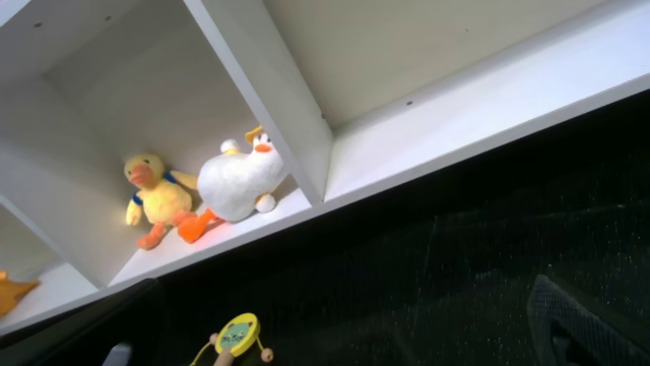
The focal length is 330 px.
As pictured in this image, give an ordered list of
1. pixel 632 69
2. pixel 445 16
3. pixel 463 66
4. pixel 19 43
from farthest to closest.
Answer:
pixel 463 66
pixel 445 16
pixel 19 43
pixel 632 69

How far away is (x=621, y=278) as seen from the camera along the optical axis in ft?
0.73

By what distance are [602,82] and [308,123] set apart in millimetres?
270

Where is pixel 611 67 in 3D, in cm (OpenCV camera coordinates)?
(23.9, -9.8, 27.3)

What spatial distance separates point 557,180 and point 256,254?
382mm

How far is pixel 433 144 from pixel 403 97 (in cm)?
17.5

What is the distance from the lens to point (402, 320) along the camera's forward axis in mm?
280

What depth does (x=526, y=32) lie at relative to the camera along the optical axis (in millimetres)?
419

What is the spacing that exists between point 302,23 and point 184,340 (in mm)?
421

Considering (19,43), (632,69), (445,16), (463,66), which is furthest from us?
(463,66)

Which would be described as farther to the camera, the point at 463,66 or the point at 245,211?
the point at 463,66

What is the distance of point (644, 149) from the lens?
301 mm

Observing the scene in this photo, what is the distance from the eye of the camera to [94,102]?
469mm

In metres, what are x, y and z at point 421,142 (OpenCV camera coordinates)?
(0.097, -0.042, 0.326)

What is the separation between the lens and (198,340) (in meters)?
0.39

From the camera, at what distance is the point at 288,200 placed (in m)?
0.36

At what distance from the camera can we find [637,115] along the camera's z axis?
0.34 meters

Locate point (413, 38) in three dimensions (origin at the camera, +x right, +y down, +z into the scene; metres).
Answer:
(0.118, -0.192, 0.429)

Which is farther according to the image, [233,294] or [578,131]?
[233,294]

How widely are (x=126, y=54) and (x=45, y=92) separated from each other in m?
0.12

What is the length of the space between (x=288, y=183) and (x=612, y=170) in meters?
0.32

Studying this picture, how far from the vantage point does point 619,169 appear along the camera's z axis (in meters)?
0.30

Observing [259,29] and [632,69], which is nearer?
[632,69]
